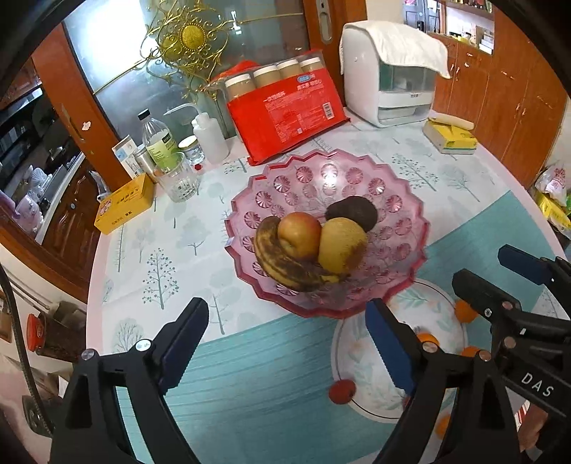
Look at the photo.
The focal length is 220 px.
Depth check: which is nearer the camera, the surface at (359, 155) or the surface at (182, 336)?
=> The surface at (182, 336)
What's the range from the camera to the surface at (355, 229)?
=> 25.3 cm
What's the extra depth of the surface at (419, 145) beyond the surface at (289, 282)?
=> 19.0 cm
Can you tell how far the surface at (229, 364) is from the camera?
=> 25.6 cm
